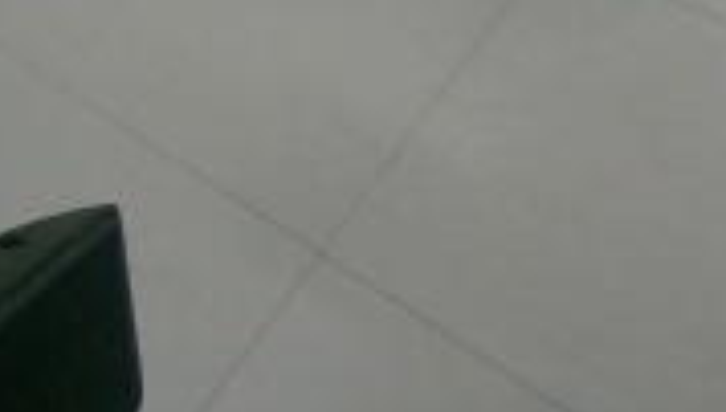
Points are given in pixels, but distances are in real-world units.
| point column 10, row 271 distance from point column 385, row 169 | 12 cm |
| viewer distance to point column 471, row 67 | 20 cm |
| sensor-to-point column 10, row 271 distance | 8 cm |
